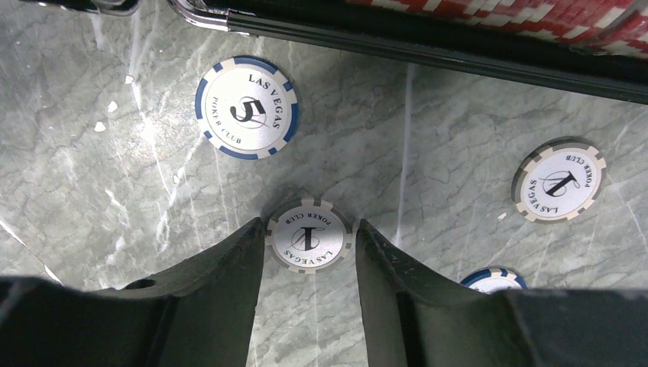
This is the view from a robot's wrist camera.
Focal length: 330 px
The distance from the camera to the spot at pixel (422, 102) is 13.2 centimeters.
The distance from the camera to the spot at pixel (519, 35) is 9.3 centimeters.
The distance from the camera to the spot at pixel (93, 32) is 11.9 centimeters.
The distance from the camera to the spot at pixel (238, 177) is 14.3 centimeters.
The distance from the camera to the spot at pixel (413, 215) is 15.2 centimeters.
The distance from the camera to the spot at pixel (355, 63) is 12.5 centimeters.
